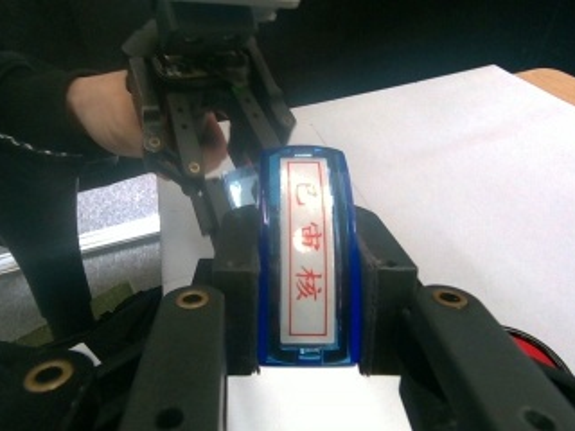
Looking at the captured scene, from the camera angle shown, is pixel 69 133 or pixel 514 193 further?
pixel 514 193

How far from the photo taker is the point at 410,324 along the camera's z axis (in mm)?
74

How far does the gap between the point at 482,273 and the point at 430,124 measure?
22.6 cm

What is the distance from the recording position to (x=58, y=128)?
0.263m

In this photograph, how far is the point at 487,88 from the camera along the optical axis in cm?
52.8

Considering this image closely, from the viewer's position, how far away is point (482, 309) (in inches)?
2.75

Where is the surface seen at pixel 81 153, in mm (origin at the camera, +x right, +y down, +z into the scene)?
(-153, -46, 279)

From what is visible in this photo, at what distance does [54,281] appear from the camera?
44.3 centimetres

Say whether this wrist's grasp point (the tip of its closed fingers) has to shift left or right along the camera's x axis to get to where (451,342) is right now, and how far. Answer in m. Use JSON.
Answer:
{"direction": "right", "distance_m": 0.024}

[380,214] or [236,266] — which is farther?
[380,214]

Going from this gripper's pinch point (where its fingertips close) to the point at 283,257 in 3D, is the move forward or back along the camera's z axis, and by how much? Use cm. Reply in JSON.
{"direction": "back", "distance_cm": 2.6}

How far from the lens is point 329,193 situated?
9.3 centimetres

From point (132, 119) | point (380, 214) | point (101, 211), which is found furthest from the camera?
point (101, 211)

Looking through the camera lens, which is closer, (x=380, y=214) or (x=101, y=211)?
(x=380, y=214)

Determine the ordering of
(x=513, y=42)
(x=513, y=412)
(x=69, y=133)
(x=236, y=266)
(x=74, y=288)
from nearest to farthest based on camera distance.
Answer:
1. (x=513, y=412)
2. (x=236, y=266)
3. (x=69, y=133)
4. (x=74, y=288)
5. (x=513, y=42)

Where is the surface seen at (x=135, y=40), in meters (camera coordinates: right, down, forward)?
(-0.077, -0.089, 0.193)

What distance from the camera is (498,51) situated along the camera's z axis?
129.0cm

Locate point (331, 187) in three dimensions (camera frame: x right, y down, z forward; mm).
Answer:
(10, -7, 93)

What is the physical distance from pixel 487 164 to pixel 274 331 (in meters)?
0.397

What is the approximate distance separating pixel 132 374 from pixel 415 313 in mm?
51

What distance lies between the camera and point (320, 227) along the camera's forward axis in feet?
0.293

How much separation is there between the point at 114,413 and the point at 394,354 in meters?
0.053

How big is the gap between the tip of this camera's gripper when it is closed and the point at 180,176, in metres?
0.090

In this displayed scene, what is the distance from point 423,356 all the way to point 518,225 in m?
0.328

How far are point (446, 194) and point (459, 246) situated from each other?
0.067 meters

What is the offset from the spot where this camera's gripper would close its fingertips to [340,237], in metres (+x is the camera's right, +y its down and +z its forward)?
(0.011, -0.001, -0.024)

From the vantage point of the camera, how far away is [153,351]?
56mm
